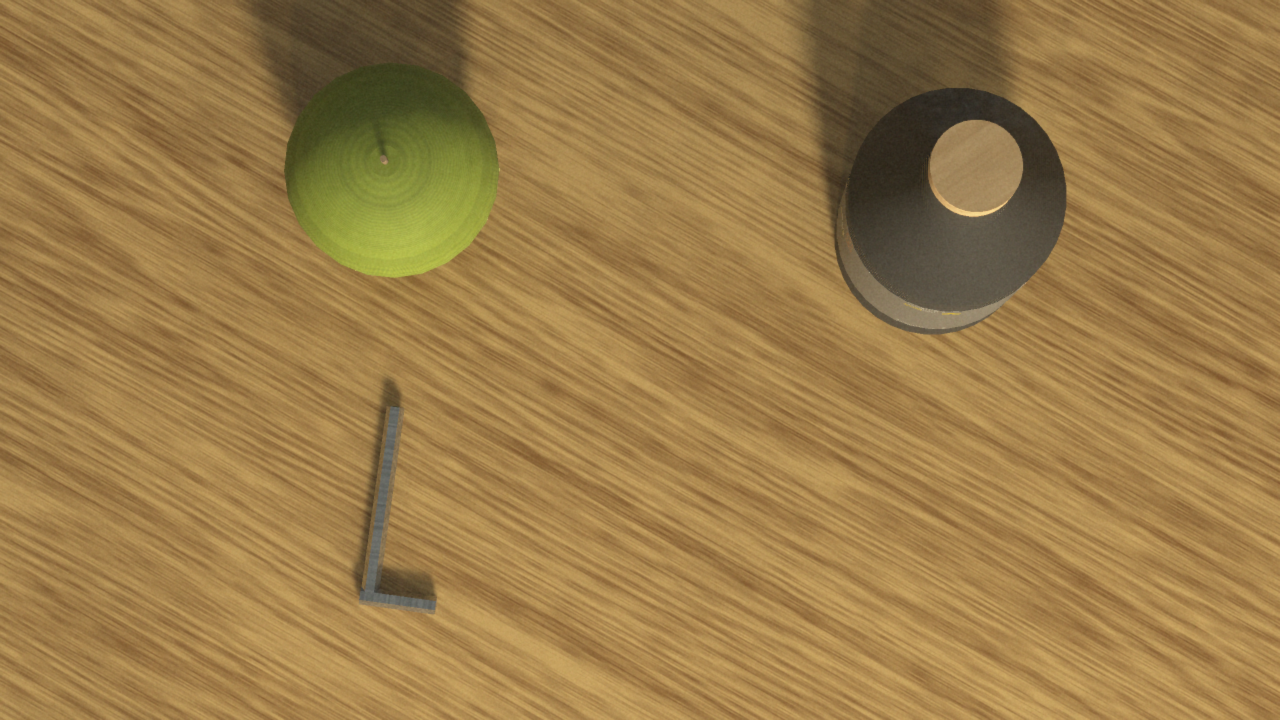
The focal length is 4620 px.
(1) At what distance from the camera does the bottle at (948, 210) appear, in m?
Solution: 1.52
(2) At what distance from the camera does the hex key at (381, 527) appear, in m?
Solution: 1.79
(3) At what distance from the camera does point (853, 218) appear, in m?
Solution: 1.61
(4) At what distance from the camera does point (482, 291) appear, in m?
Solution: 1.80
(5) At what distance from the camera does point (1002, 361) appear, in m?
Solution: 1.79
